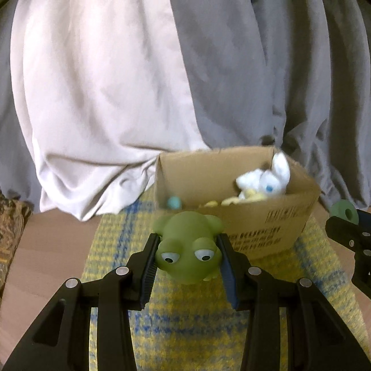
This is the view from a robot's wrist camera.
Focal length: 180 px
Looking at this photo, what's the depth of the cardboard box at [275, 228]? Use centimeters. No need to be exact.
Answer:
roughly 23 centimeters
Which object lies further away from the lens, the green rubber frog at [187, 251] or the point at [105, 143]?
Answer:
the point at [105, 143]
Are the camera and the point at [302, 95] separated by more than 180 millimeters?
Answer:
yes
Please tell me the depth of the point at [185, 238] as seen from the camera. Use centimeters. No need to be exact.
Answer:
roughly 10 centimeters
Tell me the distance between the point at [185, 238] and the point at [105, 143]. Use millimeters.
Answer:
roughly 342 millimeters
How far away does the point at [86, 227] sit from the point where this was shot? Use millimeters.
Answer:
roughly 376 millimeters
